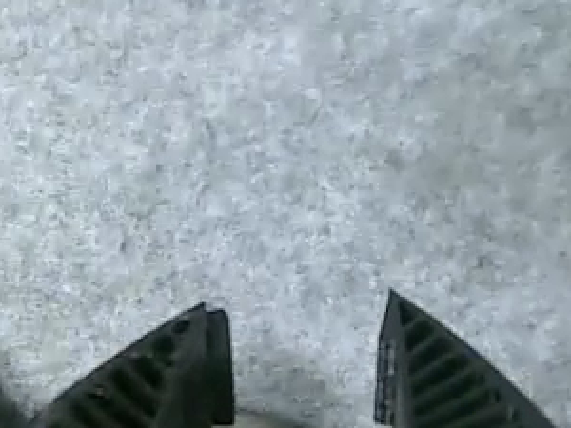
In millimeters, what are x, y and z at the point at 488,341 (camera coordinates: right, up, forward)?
(38, -24, 164)

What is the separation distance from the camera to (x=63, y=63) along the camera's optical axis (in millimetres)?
177

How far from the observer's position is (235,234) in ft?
0.56

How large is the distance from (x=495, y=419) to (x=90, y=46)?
0.371ft

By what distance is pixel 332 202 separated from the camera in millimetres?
168

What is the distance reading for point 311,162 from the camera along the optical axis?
0.17 meters

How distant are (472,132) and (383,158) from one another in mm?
17

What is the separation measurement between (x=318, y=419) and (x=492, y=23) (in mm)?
83

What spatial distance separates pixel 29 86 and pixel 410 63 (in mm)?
79

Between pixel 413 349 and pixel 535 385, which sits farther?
pixel 535 385

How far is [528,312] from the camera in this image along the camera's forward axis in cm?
16.2

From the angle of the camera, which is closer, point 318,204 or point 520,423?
point 520,423

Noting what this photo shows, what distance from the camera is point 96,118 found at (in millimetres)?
177

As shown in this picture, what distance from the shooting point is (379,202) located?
0.17 meters

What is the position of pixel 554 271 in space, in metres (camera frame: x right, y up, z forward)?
(0.050, -0.011, 0.160)

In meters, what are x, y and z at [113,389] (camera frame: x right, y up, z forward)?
(-0.022, -0.022, 0.110)

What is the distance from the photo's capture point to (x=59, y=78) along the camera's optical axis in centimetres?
17.8

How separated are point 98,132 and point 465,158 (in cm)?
7.4

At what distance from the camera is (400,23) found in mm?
162

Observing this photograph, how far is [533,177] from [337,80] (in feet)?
0.13

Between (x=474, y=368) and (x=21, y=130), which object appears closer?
(x=474, y=368)
